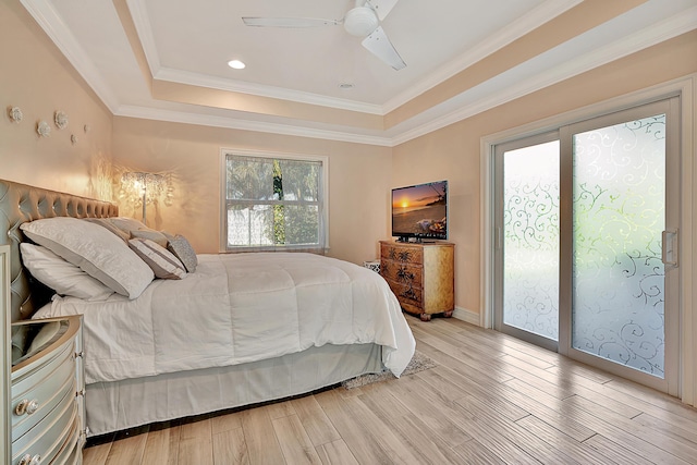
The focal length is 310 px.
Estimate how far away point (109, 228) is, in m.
2.11
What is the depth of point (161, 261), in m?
1.92
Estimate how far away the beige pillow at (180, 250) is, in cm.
228.9
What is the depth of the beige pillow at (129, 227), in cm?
255.6
